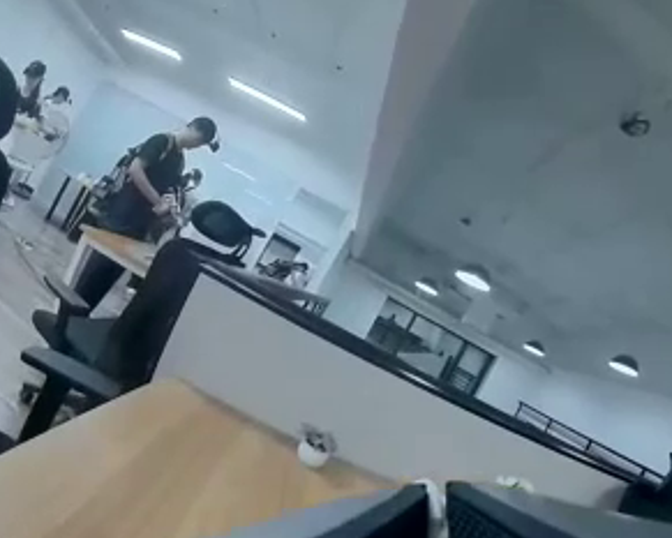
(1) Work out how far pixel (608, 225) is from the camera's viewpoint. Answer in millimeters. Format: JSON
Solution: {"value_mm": 3366}
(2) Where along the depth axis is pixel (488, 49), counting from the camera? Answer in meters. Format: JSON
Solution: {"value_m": 2.572}
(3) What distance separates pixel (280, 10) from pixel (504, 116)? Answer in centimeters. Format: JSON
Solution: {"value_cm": 288.9}
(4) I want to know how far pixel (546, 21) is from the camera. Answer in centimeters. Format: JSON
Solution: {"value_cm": 200.4}
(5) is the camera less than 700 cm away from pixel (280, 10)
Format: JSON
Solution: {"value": true}
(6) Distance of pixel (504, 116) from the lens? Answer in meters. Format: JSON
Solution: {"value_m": 3.138}
